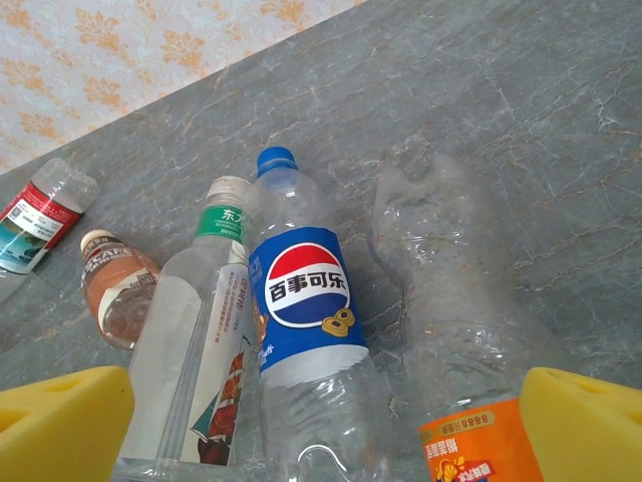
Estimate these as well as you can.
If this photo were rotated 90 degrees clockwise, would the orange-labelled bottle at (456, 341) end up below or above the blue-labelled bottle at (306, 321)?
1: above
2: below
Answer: 2
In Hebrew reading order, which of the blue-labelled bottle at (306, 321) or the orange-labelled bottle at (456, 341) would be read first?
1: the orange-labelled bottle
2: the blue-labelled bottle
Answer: 1
